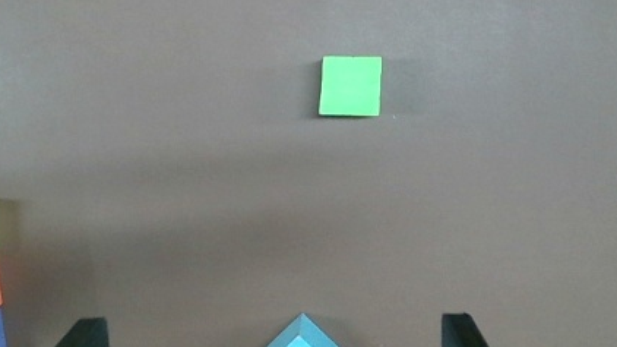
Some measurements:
**Estimate the distance between the camera and the small matte green cube.**
56cm

**Would a ruler show the small matte green cube as wider than 7.8cm? Answer yes or no.**
no

